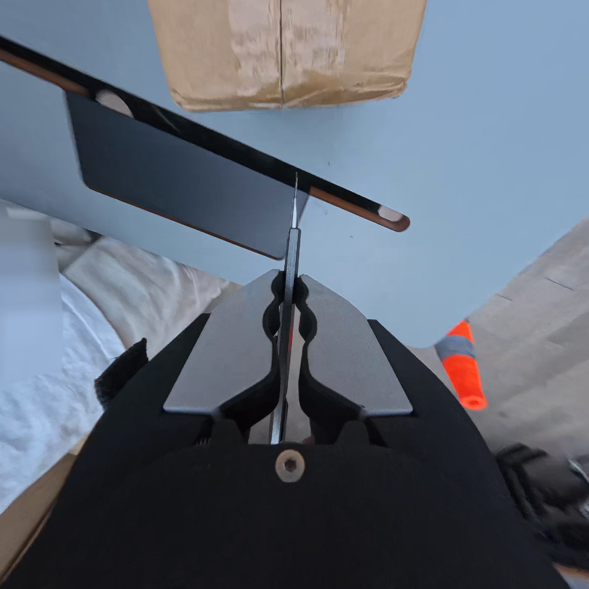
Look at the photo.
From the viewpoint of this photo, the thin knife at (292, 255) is 4.7 inches away.
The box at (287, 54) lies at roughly 3.9 inches from the camera.
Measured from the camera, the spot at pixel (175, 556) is 1.5 inches away.
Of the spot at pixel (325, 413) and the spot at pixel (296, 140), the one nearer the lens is the spot at pixel (325, 413).
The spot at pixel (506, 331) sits 52.5 inches from the camera.
